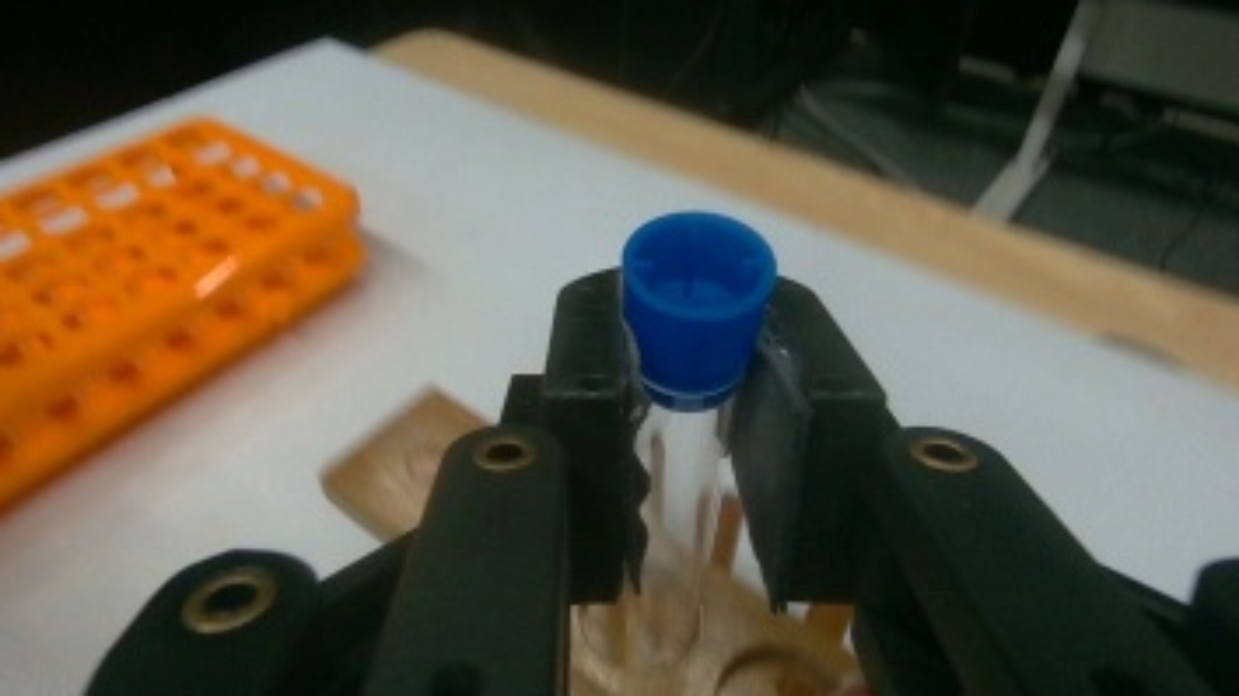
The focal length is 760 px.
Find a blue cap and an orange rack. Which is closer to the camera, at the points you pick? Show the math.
Blue cap: pixel (694, 257), depth: about 8.7 cm
Orange rack: pixel (71, 299), depth: about 26.9 cm
Depths: 8.7 < 26.9
Answer: blue cap
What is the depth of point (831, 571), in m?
0.082
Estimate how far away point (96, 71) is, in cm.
99.7
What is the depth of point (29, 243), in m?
0.295
